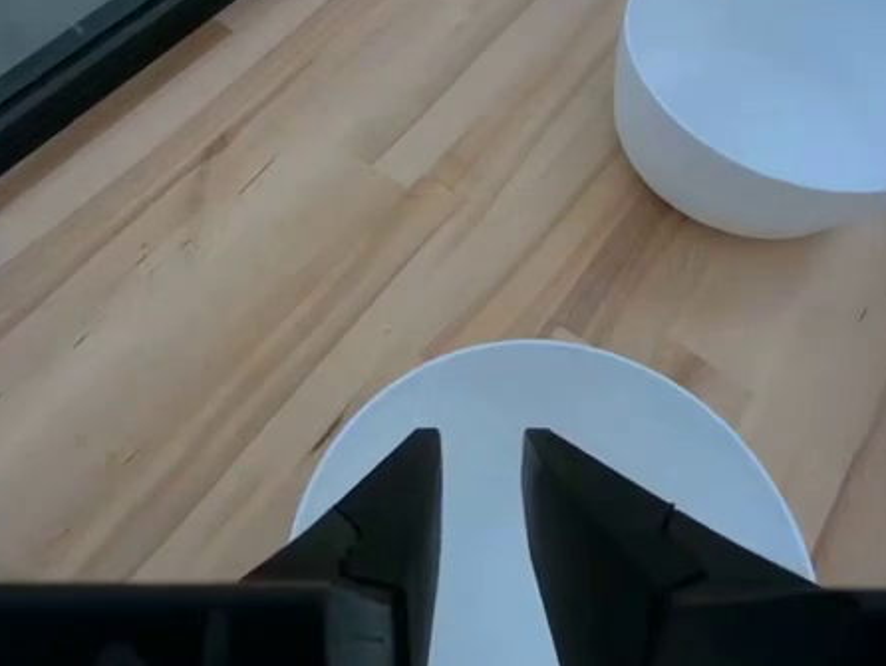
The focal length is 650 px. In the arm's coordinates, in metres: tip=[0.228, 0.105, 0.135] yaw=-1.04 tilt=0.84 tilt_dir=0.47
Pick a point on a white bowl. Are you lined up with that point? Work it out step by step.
White bowl: pixel (795, 90)
Going straight down, the gripper lands at: (428, 587)
Offset right in the image: about 0.197 m
Offset up in the image: about 0.250 m
Image right, in the arm's axes = (cos(yaw), sin(yaw)) = (cos(-1.04), sin(-1.04)) = (0.506, -0.862)
Image up, in the arm's axes = (-sin(yaw), cos(yaw)) = (0.862, 0.506)
Move = offset right * image right + offset up * image up = 0.197 * (0.506, -0.862) + 0.250 * (0.862, 0.506) = (0.315, -0.043) m
Goal = tip + move = (0.228, 0.105) + (0.315, -0.043) = (0.543, 0.062) m
Length of the move = sqrt(0.315^2 + (-0.043)^2) = 0.318 m
Lined up (within 0.02 m)? 0.318 >= 0.02, so no
